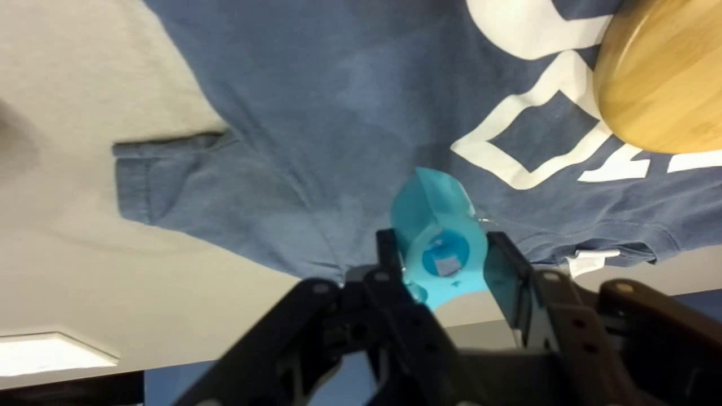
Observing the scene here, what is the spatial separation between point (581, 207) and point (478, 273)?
0.570ft

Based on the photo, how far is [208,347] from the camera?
524 millimetres

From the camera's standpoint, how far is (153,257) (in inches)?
12.43

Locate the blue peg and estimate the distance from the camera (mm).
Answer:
[450, 208], 146 mm

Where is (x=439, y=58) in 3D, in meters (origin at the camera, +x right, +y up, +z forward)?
(0.033, 0.063, 0.179)

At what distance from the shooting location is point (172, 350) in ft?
1.71

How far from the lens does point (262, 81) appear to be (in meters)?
0.18

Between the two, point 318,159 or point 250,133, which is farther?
point 318,159

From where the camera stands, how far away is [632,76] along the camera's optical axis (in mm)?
179

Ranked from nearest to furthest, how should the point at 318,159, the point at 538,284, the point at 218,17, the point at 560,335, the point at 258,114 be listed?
the point at 560,335 → the point at 538,284 → the point at 218,17 → the point at 258,114 → the point at 318,159

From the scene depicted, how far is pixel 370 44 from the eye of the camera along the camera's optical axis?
171 mm

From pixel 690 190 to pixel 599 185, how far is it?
6.3cm

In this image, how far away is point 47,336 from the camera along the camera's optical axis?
43.2cm

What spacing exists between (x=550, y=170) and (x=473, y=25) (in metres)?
0.12

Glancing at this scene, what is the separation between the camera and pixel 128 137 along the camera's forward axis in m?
0.21

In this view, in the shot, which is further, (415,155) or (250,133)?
(415,155)

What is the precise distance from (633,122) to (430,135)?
0.10m

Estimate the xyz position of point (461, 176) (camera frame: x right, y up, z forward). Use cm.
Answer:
(6.1, 1.7, 25.2)
